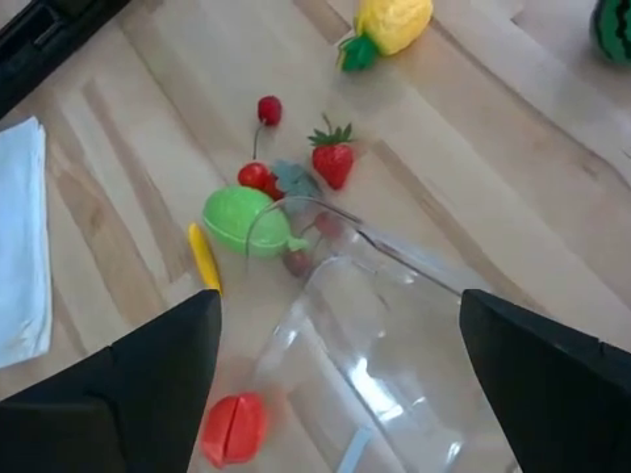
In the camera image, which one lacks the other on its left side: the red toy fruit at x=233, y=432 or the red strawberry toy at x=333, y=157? the red toy fruit
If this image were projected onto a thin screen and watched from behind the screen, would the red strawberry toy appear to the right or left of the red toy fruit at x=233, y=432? left
